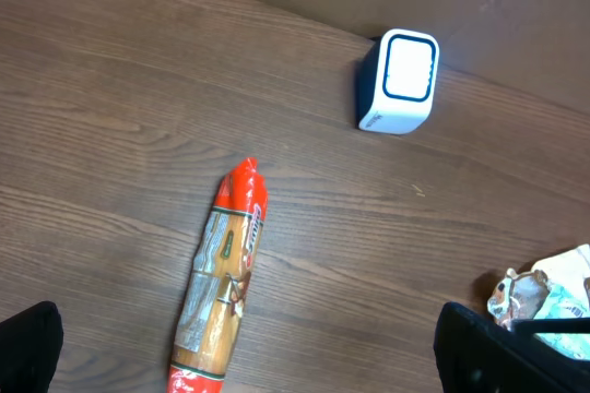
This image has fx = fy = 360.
Measured across, the small white barcode scanner comes to 10.6 cm.
